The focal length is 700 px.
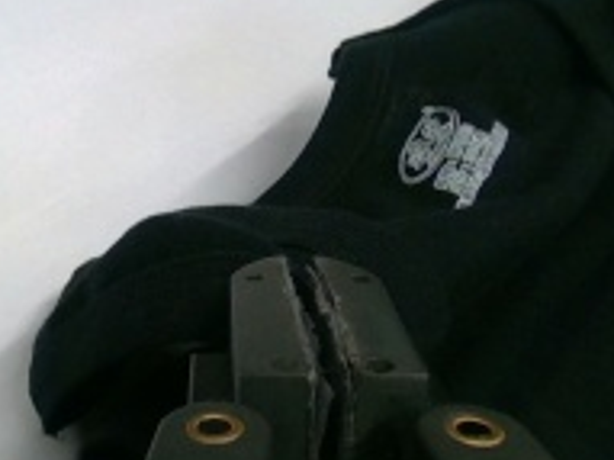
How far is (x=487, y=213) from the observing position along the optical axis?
17.5 cm

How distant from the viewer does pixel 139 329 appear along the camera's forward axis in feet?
0.407

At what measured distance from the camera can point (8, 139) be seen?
23.6 cm

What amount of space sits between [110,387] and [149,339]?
0.026 m

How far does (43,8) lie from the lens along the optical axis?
0.967 ft

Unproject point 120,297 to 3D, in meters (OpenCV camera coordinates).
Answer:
(-0.035, 0.013, 0.129)

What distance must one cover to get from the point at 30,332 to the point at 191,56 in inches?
5.97

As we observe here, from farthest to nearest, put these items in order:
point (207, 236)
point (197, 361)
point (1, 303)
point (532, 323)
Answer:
point (532, 323)
point (1, 303)
point (207, 236)
point (197, 361)

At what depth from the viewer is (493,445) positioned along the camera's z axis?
7.2 cm

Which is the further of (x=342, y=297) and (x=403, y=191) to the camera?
(x=403, y=191)

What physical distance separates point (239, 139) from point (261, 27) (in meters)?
0.083

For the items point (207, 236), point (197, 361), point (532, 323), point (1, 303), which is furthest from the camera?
point (532, 323)

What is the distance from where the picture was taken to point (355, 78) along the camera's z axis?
0.642ft

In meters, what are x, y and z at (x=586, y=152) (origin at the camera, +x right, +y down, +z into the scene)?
(0.072, -0.020, 0.190)

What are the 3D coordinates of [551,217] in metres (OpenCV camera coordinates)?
(0.060, -0.003, 0.181)

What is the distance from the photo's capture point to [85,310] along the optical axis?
0.141 meters

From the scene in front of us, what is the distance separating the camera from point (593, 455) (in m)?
0.212

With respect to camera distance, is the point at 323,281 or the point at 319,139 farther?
the point at 319,139

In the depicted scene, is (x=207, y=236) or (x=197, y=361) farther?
(x=207, y=236)

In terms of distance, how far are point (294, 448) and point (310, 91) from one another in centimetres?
23.5

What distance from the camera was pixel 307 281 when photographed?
109 millimetres

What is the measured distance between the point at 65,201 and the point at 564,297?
0.568 ft
